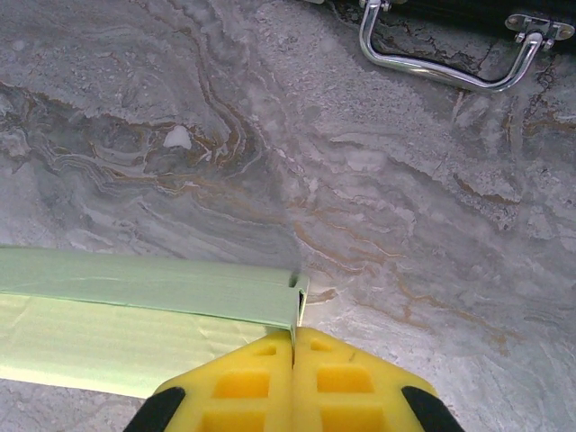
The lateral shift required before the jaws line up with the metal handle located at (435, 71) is 9.3 centimeters right.
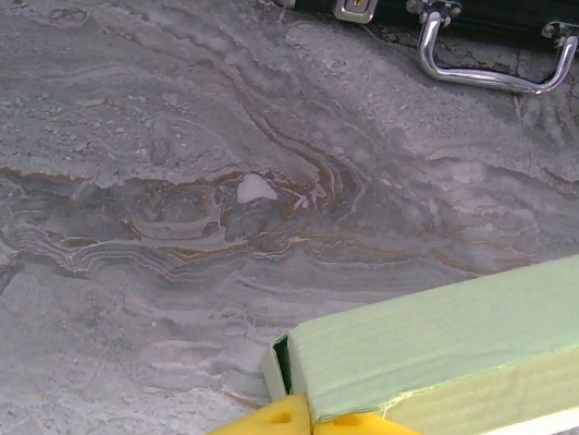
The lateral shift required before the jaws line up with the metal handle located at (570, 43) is 17.1 centimeters right.
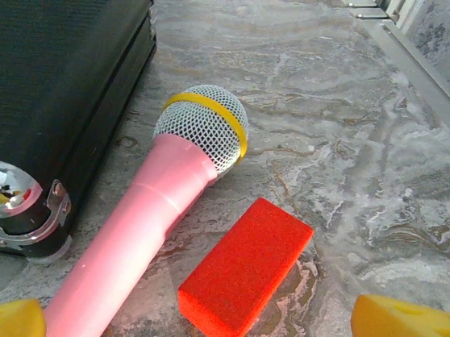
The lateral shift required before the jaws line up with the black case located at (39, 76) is 7.3 centimeters left.
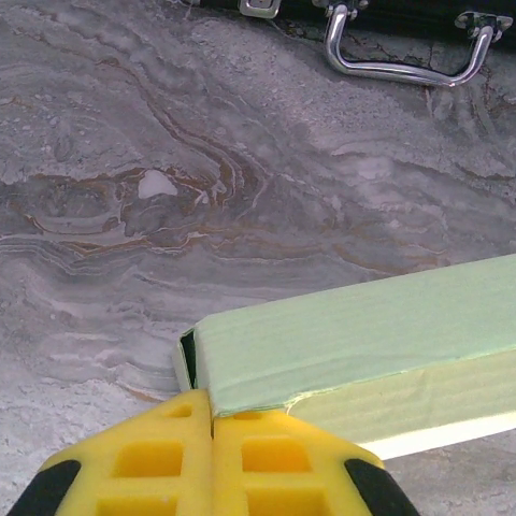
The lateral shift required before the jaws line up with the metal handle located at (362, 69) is 9.8 centimeters right.
